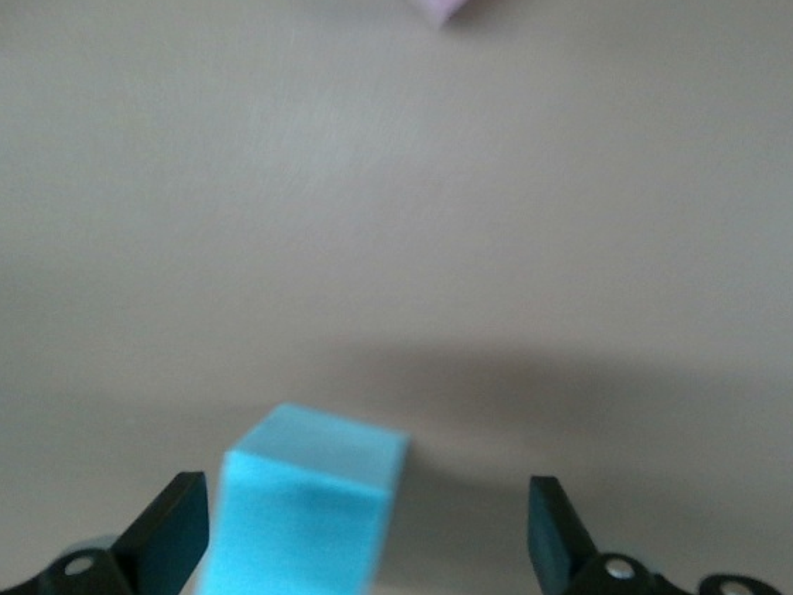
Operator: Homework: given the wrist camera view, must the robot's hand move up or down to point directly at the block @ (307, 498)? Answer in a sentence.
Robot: In my own camera frame, to point at the block @ (307, 498) I have to go down.
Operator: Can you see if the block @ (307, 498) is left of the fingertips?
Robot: yes
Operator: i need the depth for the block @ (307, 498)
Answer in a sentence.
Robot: Seen from the camera, the block @ (307, 498) lies at a depth of 19.5 cm.
